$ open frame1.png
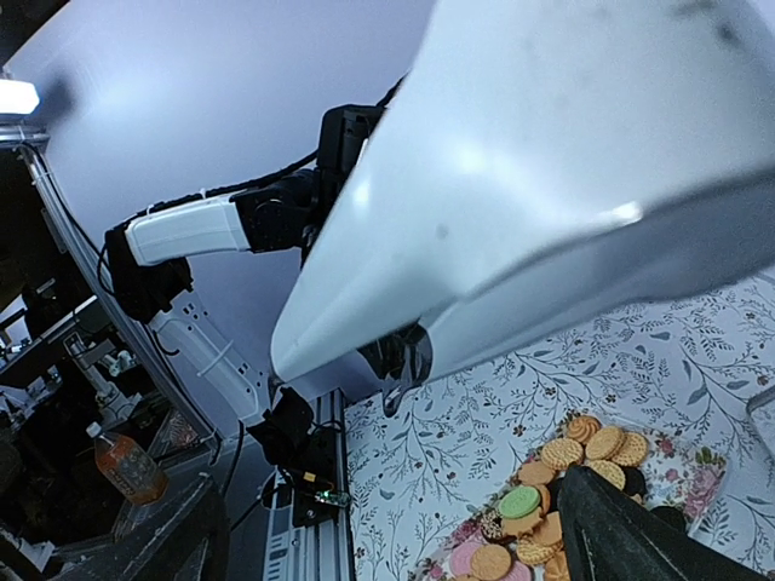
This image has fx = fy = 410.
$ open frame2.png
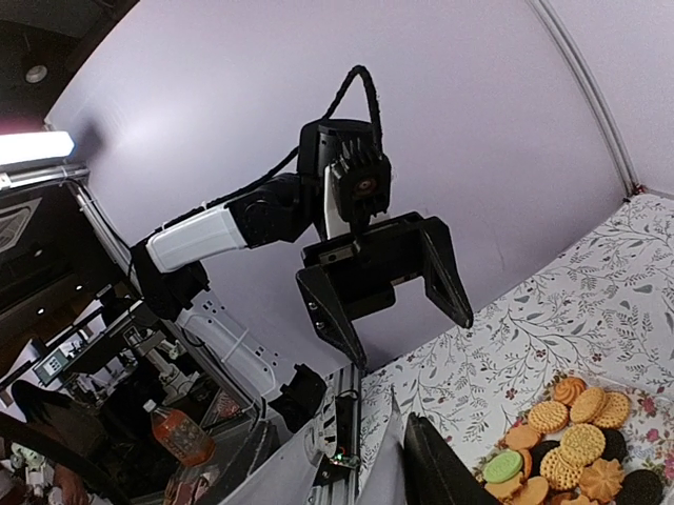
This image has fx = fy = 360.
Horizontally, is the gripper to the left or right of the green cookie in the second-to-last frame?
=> Left.
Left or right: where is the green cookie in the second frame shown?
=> Right.
